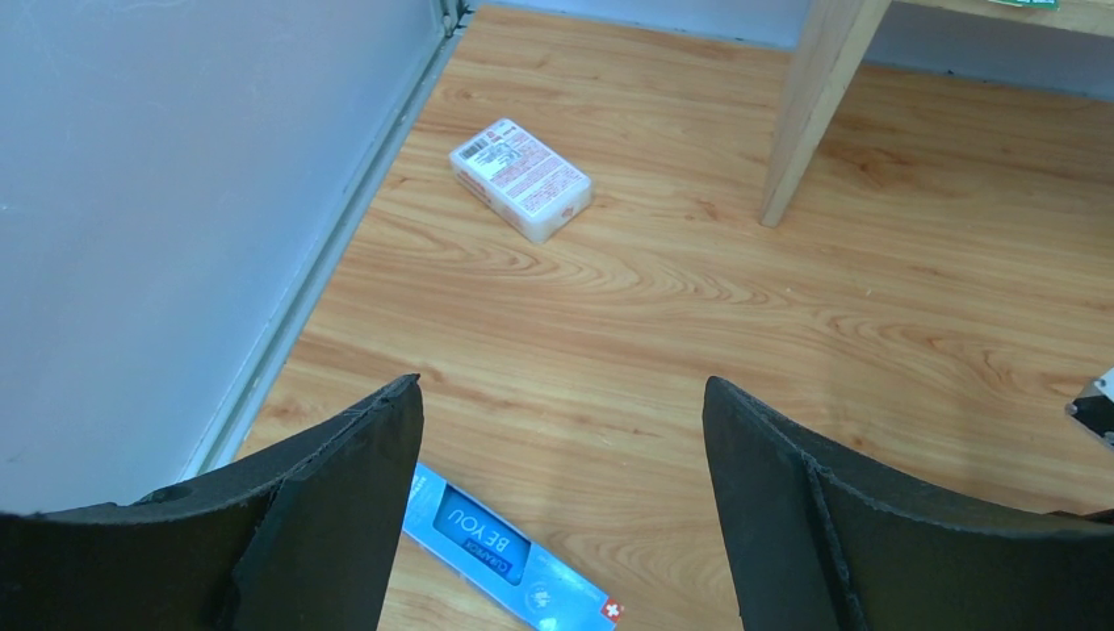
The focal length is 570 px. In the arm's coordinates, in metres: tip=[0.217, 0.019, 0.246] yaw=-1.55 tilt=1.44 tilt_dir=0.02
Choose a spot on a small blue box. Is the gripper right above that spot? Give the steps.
Small blue box: pixel (509, 565)
Going straight down, the gripper lands at: (565, 548)
Gap right in the picture ≈ -0.032 m
Gap up in the picture ≈ -0.014 m
Picture right, in the arm's axes = (cos(yaw), sin(yaw)) = (cos(-1.55), sin(-1.55)) = (0.021, -1.000)
Picture up, in the arm's axes = (-sin(yaw), cos(yaw)) = (1.000, 0.021)
Move = gap right × picture right + gap up × picture up = -0.032 × (0.021, -1.000) + (-0.014) × (1.000, 0.021) = (-0.015, 0.032) m
New position = tip + move = (0.217, 0.019) + (-0.015, 0.032) = (0.202, 0.051) m
Length of the move = √((-0.015)² + 0.032²) = 0.035 m
Lined up (within 0.02 m)? 0.035 ≥ 0.02, so no
